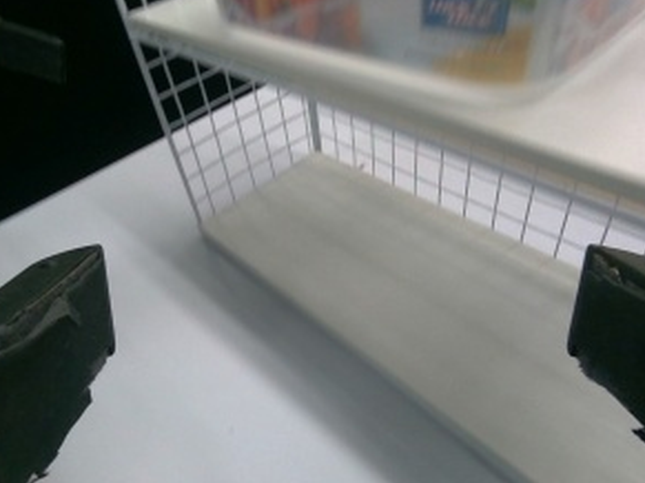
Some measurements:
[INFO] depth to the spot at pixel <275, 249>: 40.6 cm
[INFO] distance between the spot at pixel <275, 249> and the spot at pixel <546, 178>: 27.9 cm
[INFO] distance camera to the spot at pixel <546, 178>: 14.9 cm
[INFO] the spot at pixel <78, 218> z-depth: 49.8 cm
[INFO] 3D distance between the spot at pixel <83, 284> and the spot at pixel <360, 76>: 15.1 cm
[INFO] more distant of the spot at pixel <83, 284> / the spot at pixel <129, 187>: The spot at pixel <129, 187>
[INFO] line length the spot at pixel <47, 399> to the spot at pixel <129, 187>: 49.9 cm
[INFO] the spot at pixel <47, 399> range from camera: 6.8 cm
